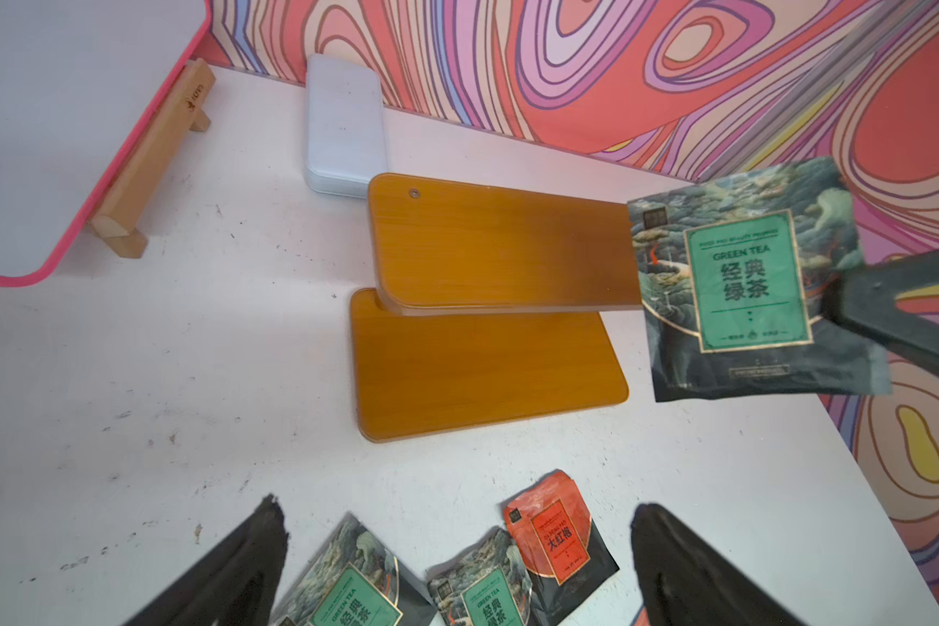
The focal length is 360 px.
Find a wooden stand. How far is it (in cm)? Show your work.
Pixel: (180, 116)
Opposite edges: (109, 247), (212, 74)
Apparent size = sqrt((212 - 109)**2 + (247 - 74)**2) = 201 px
Physical size ~ 18.2 cm
Depth = focal length * physical size / apparent size = 360 * 18.2 / 201 = 32.6 cm
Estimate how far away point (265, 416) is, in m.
0.279
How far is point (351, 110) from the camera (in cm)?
42.8
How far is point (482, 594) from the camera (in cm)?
27.1
